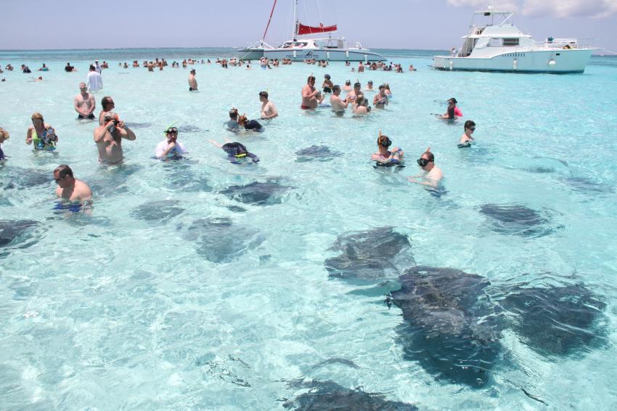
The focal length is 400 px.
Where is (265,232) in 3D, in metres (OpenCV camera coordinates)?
(-0.71, 0.45, 6.55)

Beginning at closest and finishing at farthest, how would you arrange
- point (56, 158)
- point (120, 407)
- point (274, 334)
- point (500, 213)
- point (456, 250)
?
point (120, 407)
point (274, 334)
point (456, 250)
point (500, 213)
point (56, 158)

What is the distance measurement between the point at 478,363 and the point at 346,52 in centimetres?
5156

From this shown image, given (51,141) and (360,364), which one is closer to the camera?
(360,364)

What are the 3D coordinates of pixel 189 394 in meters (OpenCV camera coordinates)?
(-1.06, 1.69, 3.53)

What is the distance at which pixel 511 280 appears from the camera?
204 inches

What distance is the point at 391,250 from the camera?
573cm

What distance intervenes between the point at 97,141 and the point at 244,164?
3287mm

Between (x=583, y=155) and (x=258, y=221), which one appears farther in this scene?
(x=583, y=155)

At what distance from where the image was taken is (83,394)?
348 centimetres

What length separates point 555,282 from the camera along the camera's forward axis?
16.8ft

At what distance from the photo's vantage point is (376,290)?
195 inches

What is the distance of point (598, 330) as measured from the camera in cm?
423

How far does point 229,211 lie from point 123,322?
3183mm

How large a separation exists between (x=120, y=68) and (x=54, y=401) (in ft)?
151

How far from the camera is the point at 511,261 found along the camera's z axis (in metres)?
5.70

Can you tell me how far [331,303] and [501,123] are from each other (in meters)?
13.3

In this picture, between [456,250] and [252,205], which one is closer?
[456,250]

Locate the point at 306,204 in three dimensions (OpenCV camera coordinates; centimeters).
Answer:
(-4, -2, 771)

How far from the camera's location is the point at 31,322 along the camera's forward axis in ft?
14.2

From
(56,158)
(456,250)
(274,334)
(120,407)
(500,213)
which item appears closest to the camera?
(120,407)

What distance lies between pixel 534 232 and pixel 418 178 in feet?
8.98

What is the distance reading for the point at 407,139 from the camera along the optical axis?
1255cm
